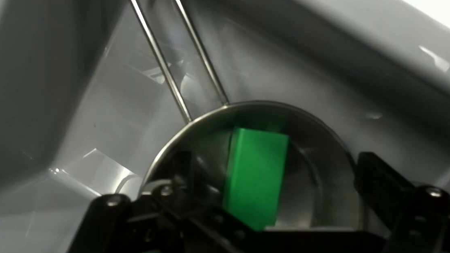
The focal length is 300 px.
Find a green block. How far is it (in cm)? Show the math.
Pixel: (258, 146)
Edge pixels: (227, 176), (280, 184)
Size in pixels = sqrt((280 - 227)^2 + (184 - 176)^2) = 54 px
Real size ≈ 2.9 cm
Depth = focal length * real size / size in pixels = 300 * 2.9 / 54 = 16.1 cm
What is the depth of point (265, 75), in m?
0.171
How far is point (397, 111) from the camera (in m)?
0.164
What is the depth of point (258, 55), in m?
0.168
